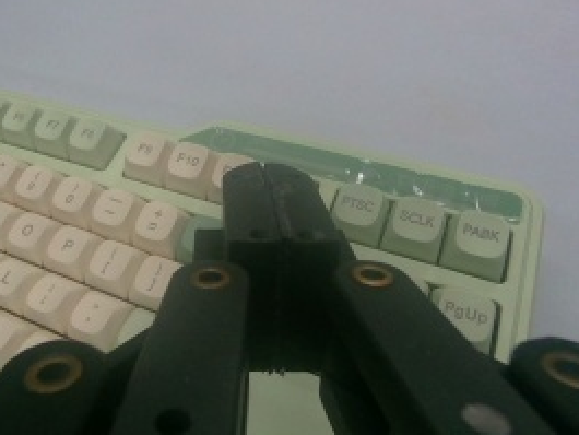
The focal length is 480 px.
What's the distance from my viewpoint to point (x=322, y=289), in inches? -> 3.3 inches.
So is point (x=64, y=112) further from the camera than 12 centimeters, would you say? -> Yes.
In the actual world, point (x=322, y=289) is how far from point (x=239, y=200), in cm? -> 2.6 centimeters.
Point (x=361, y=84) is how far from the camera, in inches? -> 10.0 inches.
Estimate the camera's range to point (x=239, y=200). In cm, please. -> 9.7 centimeters.
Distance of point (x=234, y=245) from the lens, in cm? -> 8.2 centimeters.
